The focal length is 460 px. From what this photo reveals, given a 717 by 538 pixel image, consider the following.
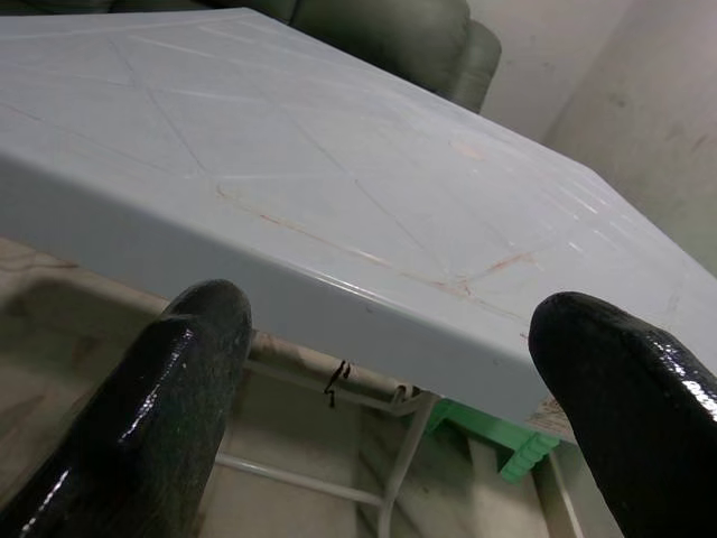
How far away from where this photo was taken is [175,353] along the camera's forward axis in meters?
0.07

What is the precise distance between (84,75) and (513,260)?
0.29 metres

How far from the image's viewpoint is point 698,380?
6.5 cm

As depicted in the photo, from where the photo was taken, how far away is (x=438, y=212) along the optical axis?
32.8 cm

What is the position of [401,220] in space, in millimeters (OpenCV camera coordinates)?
(25, -29, 286)

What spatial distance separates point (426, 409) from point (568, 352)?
0.69 m

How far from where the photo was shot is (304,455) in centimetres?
92.6

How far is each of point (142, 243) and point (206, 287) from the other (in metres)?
0.11

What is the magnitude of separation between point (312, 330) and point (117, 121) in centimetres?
14.5

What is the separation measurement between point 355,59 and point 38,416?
82.3 cm

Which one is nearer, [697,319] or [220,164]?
[220,164]

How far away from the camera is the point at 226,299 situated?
9.2cm

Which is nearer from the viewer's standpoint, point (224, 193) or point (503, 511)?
point (224, 193)

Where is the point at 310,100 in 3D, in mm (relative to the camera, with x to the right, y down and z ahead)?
(-49, -159, 435)

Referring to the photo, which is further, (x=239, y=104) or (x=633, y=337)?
(x=239, y=104)

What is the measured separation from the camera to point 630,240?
52.6cm

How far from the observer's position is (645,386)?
6.8cm

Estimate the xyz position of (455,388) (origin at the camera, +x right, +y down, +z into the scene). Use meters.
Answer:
(0.045, 0.060, 0.222)

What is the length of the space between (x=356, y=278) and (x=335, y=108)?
295mm

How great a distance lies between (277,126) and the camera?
1.088ft

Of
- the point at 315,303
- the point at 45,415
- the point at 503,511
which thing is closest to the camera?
the point at 315,303

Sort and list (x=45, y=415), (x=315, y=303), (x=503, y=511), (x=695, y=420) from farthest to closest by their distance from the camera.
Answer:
(x=503, y=511)
(x=45, y=415)
(x=315, y=303)
(x=695, y=420)

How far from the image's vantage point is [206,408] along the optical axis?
3.00 inches
